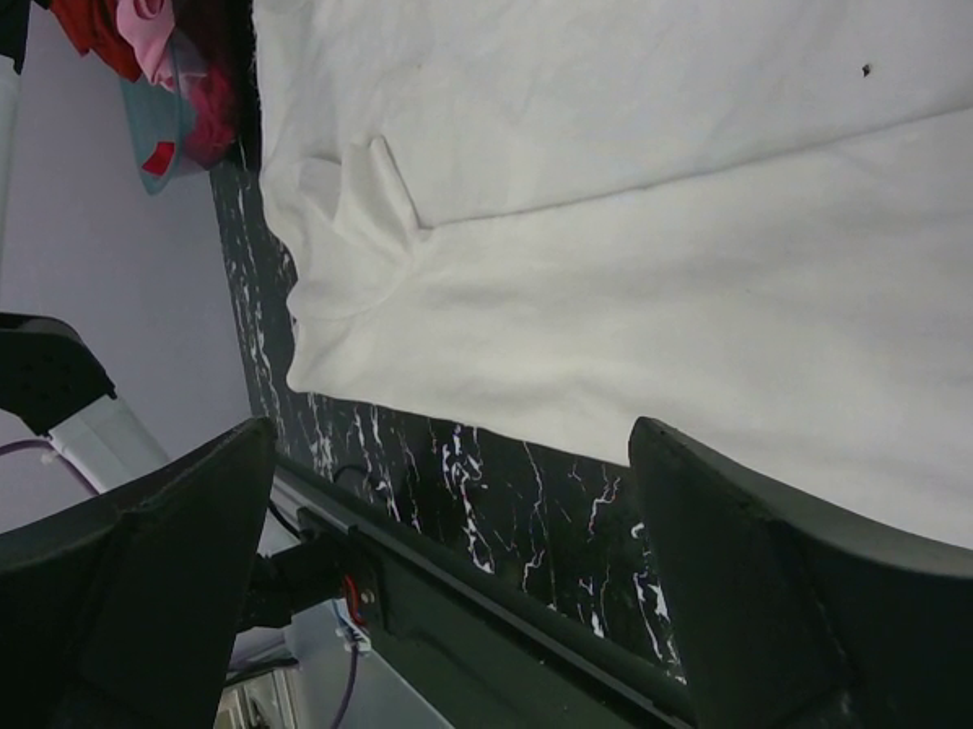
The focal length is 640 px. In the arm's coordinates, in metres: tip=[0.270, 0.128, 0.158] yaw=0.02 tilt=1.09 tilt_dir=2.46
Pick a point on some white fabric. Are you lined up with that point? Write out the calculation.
White fabric: pixel (591, 191)
Where the gripper would land if lowered vertically: (780, 340)
Error right in the image ≈ -0.093 m
Error up in the image ≈ 0.050 m
Image right, in the arm's axes = (cos(yaw), sin(yaw)) = (cos(0.02), sin(0.02)) = (1.000, 0.020)
Image up, in the arm's axes = (-sin(yaw), cos(yaw)) = (-0.020, 1.000)
Move = error right · image right + error up · image up = -0.093 · (1.000, 0.020) + 0.050 · (-0.020, 1.000) = (-0.094, 0.048) m
New position = tip + move = (0.270, 0.128) + (-0.094, 0.048) = (0.176, 0.176) m
Length of the move = √((-0.094)² + 0.048²) = 0.106 m
Lined up (within 0.02 m)? 0.106 ≥ 0.02, so no
